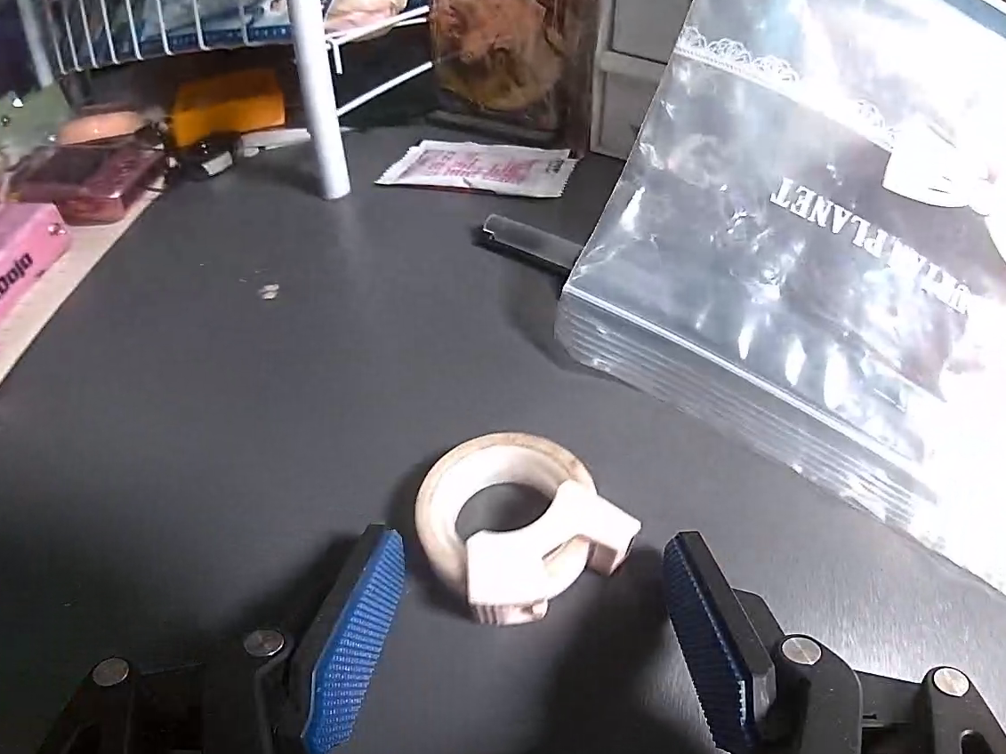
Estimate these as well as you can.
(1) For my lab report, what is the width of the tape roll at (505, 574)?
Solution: About 42 millimetres across.
